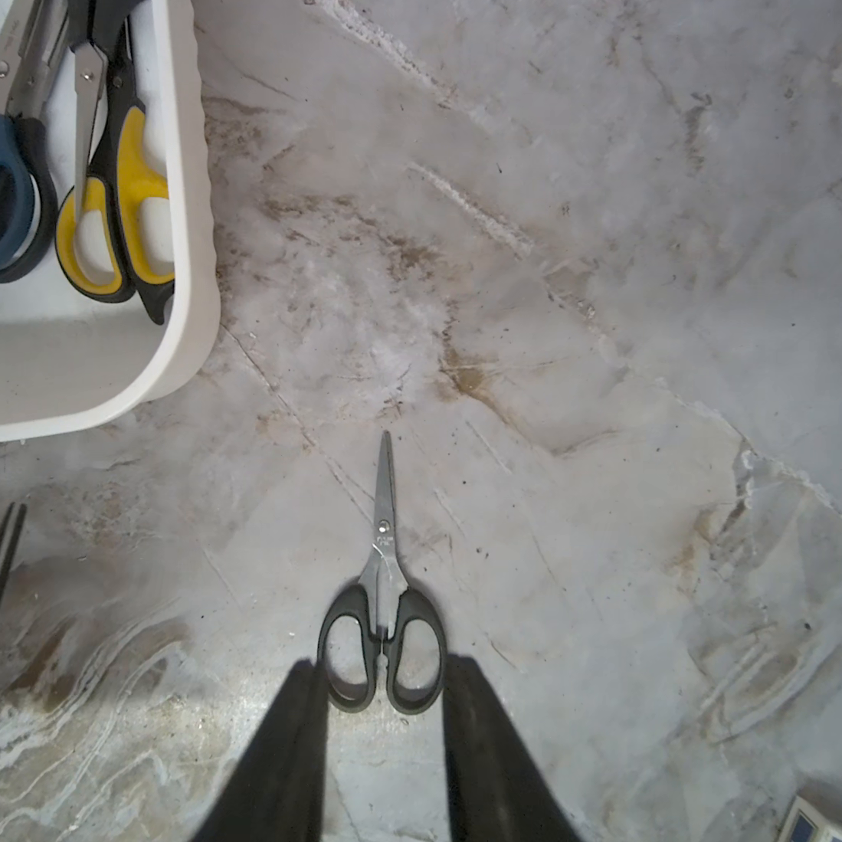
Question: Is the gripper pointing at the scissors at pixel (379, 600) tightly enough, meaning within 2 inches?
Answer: No.

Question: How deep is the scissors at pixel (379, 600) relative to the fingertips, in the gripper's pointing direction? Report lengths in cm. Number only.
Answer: 11.3

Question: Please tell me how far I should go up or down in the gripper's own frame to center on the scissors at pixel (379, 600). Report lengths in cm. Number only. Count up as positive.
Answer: -10.1

